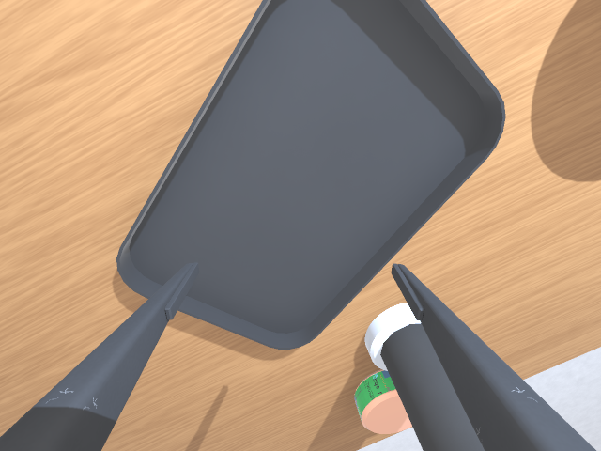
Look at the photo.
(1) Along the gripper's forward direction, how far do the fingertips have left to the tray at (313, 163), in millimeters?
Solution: 120 millimeters.
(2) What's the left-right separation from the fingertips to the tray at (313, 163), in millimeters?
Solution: 13 millimeters right.
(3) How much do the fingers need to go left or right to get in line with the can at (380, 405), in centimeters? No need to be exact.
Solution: 10 centimeters right.
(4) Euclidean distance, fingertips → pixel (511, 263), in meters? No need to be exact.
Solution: 0.29 meters.
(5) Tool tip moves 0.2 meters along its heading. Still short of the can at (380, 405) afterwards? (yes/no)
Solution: No.
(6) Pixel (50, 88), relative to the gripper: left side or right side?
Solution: Left.
